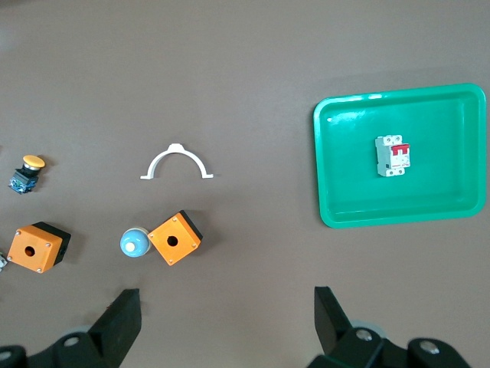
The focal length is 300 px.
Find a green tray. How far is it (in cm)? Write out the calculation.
Position in the image: (441, 120)
Endpoints: (396, 90), (408, 222)
Span in pixels = sqrt((408 - 396)**2 + (222 - 90)**2) = 133 px
Real span ~ 26.3 cm
Depth = focal length * real span / span in pixels = 300 * 26.3 / 133 = 59.3 cm
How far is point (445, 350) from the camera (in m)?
0.093
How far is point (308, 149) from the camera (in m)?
0.617
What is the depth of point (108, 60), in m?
0.605
